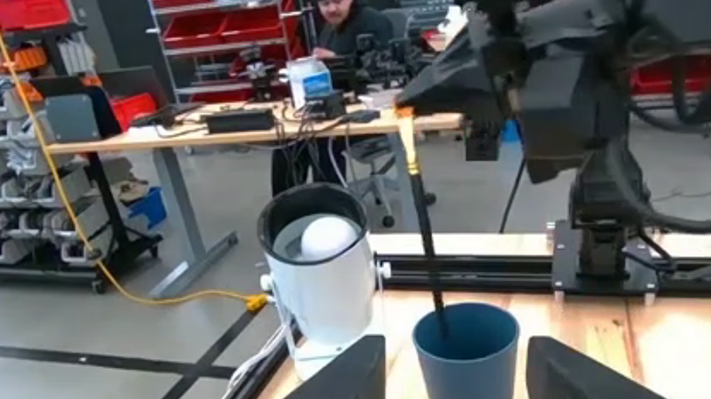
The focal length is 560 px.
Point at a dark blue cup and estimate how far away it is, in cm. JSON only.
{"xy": [485, 360], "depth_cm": 40.5}
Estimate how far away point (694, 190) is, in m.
3.060
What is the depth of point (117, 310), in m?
2.590
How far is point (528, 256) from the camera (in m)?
0.772
